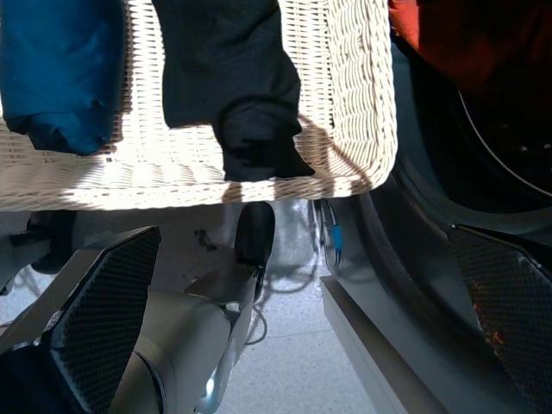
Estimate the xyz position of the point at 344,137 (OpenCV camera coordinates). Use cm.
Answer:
(6.8, -6.6, 32.4)

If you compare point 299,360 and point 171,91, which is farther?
point 299,360

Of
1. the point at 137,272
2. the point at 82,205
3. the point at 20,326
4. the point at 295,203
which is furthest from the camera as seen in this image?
the point at 295,203

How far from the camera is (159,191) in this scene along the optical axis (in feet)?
0.882

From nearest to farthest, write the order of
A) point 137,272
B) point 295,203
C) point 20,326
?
point 20,326, point 137,272, point 295,203

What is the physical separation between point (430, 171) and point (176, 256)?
0.485m

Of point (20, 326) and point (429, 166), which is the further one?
point (429, 166)

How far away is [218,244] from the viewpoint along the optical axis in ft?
2.093

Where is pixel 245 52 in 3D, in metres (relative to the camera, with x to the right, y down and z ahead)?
(-0.023, -0.124, 0.270)

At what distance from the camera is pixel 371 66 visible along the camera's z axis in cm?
28.9

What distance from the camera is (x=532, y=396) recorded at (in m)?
0.075

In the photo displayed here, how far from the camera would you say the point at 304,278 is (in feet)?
2.141

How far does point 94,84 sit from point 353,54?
0.222 metres

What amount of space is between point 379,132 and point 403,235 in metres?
0.092

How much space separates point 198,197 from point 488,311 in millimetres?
223

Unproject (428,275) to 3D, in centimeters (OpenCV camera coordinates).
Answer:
(11.7, 5.2, 25.6)

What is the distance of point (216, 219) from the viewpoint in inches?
25.15

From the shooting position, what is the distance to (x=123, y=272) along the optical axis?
0.085 m

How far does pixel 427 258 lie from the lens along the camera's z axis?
25.8cm

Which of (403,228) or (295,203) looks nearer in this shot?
(403,228)

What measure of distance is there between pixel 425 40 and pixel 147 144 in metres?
0.275

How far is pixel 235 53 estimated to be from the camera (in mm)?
271

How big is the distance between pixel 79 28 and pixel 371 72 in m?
0.236
